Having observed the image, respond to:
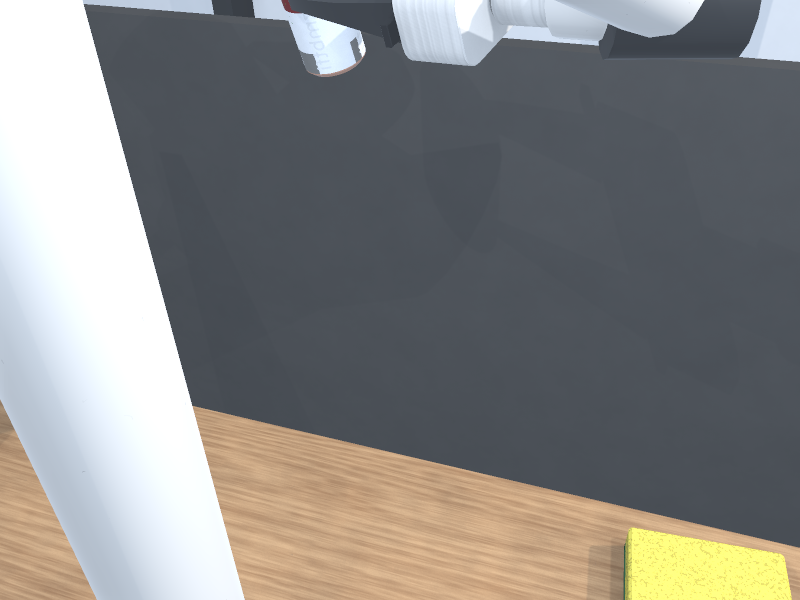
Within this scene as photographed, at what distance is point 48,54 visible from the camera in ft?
0.541

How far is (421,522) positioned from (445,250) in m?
0.350

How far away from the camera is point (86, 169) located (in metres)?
0.182

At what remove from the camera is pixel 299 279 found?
3.066 ft

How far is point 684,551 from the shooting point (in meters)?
0.518

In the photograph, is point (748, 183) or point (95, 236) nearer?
point (95, 236)

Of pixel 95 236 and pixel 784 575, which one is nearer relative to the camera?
pixel 95 236

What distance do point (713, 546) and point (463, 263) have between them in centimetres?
41.1

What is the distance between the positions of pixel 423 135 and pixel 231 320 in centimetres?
41.4

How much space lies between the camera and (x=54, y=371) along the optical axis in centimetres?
20.3

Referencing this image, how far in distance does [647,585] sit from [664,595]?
0.012 m

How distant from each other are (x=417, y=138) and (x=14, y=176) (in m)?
0.616

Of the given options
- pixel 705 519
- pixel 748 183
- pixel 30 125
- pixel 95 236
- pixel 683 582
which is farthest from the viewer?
pixel 705 519

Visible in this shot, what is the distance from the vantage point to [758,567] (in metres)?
0.507

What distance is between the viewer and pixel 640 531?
0.532m

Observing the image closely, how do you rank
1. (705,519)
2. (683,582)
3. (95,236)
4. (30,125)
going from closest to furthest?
1. (30,125)
2. (95,236)
3. (683,582)
4. (705,519)

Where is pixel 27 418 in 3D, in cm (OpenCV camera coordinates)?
(-10.7, 3.4, 21.5)

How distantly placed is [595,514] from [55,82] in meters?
0.510

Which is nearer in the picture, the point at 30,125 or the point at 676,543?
the point at 30,125

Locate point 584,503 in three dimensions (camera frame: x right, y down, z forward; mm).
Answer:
(143, 158, 580)

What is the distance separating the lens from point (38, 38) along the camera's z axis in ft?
0.530

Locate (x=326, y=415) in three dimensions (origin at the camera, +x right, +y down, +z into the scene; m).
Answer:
(-0.106, 0.167, 1.083)

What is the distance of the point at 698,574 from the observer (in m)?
0.505
